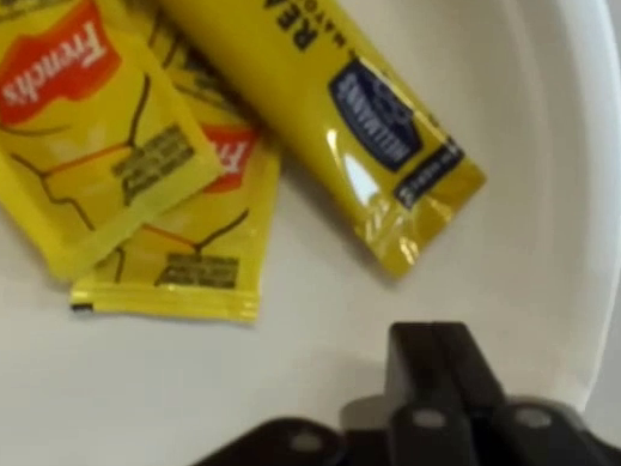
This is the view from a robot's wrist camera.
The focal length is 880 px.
Tell me which of the spot at (351, 280) and the spot at (463, 463) sits nearer to the lens. Answer: The spot at (463, 463) is the nearer one.
distance the end seal @ (427, 225) and the spot at (351, 280) Answer: Straight line: 0.8 inches.
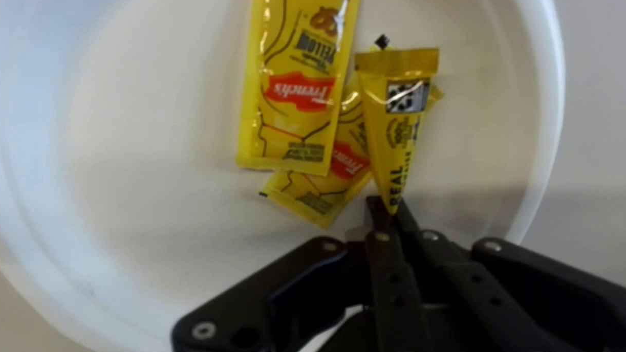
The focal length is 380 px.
Tell me which of the spot at (257, 101) and the spot at (564, 229) sits nearer to the lens. Answer: The spot at (257, 101) is the nearer one.
distance the spot at (561, 55) and the flat bright-yellow sachet @ (398, 100) Answer: Straight line: 3.0 inches.
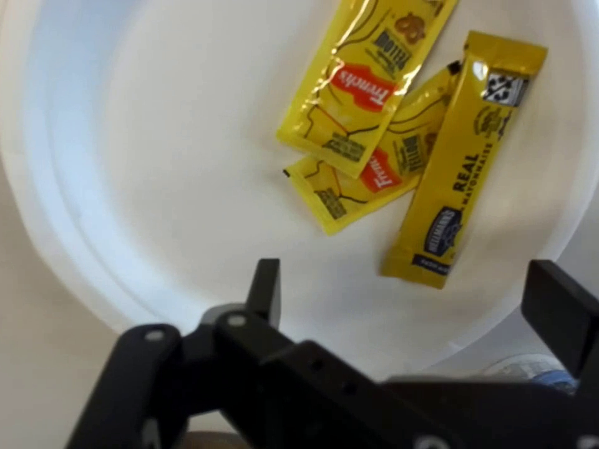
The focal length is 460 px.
distance the mustard sachet @ (371, 80) and the spot at (24, 201) Answer: Straight line: 5.8 inches.
